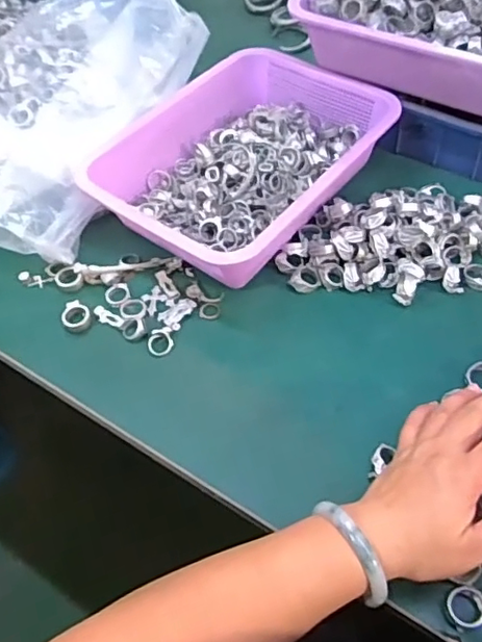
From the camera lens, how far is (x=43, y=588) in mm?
1105

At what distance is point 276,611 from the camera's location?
13.43 inches

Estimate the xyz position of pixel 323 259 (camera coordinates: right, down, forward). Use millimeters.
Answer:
(81, -61, 561)

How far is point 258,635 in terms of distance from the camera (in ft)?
1.100

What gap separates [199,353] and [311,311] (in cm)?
11.1

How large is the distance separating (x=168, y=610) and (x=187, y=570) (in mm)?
23

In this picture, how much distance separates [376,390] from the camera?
0.497m

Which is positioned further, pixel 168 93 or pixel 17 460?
pixel 17 460

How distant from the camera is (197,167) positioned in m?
0.647

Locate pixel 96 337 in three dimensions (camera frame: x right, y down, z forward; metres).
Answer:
(-0.133, 0.014, 0.553)

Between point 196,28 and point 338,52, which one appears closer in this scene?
point 338,52

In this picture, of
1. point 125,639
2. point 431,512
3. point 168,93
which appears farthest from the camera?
point 168,93

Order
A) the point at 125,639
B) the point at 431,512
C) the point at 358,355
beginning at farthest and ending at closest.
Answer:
the point at 358,355 → the point at 431,512 → the point at 125,639

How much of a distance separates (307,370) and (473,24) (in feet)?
1.256

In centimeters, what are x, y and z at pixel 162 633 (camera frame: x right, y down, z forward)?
(-4.0, 16.4, 32.2)

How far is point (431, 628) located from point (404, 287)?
0.275 meters

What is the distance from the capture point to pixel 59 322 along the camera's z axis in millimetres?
562

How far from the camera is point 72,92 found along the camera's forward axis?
0.631m

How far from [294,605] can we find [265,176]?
0.409m

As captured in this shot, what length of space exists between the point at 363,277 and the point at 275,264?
0.089m

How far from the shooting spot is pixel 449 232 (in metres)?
0.564

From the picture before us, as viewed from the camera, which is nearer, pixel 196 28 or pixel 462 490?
pixel 462 490

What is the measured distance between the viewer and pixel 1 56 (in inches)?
25.74
